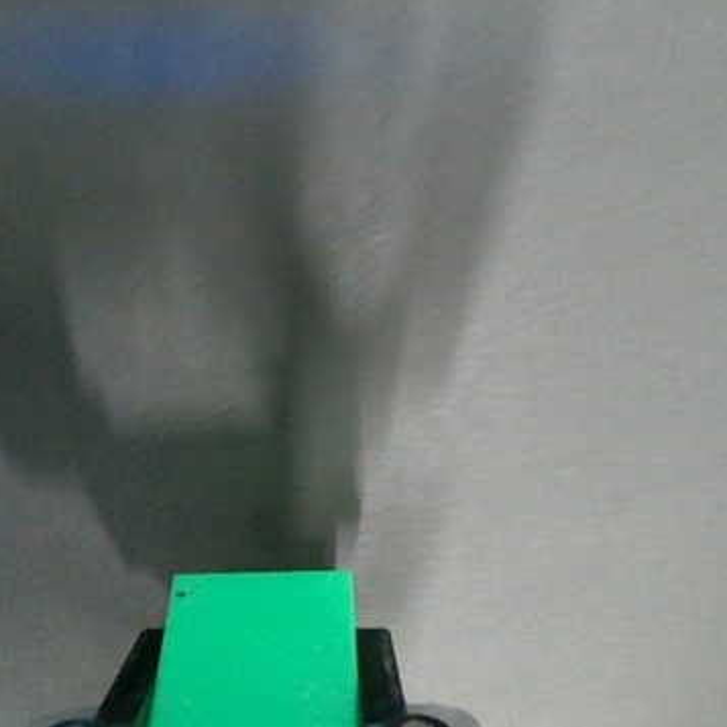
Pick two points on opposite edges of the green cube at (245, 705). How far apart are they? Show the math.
True size ~ 3.4 cm
Edges: (153, 705), (359, 705)
Size in the image = 359 - 153 = 206 px
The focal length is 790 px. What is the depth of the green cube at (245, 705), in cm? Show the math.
Depth = focal length * true size / size in the image = 790 * 3.4 / 206 = 13.0 cm
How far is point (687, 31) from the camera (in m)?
0.11
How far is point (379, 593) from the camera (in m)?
0.18
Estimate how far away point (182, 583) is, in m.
0.15
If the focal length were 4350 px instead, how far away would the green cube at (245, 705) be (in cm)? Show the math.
Depth = focal length * true size / size in the image = 4350 * 3.4 / 206 = 71.8 cm
